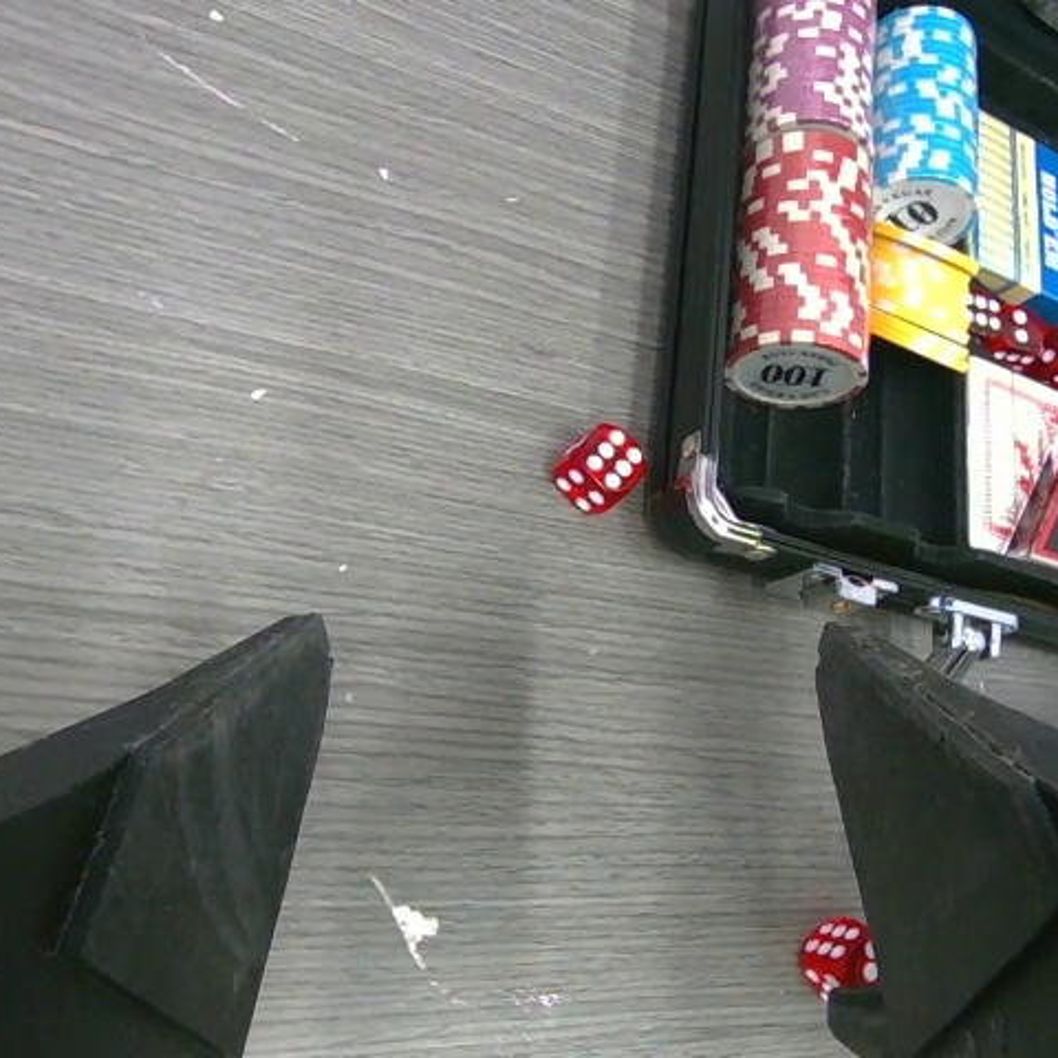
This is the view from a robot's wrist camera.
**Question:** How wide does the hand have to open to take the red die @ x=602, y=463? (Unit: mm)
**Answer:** 24 millimeters

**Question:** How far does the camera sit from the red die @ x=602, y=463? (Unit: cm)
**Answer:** 24.4 centimeters

